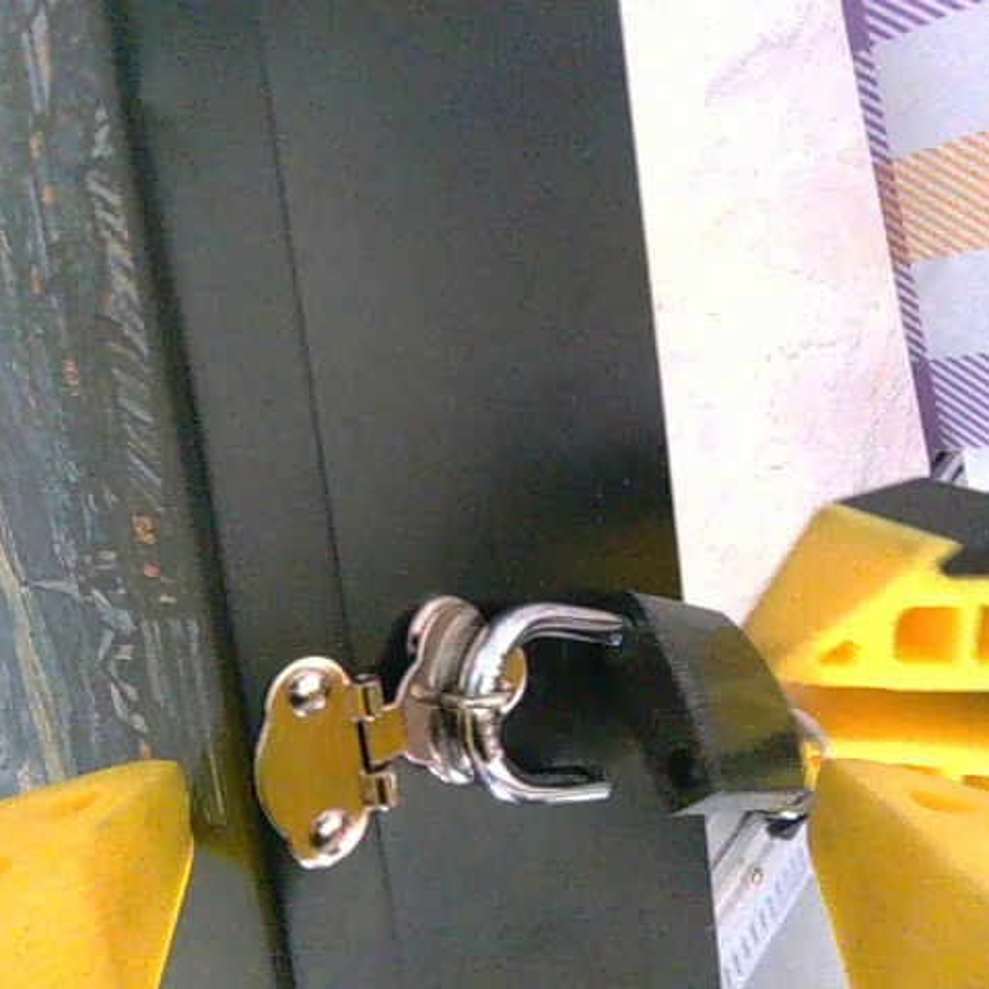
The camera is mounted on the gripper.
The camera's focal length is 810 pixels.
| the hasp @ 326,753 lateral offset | 2.0 cm left |
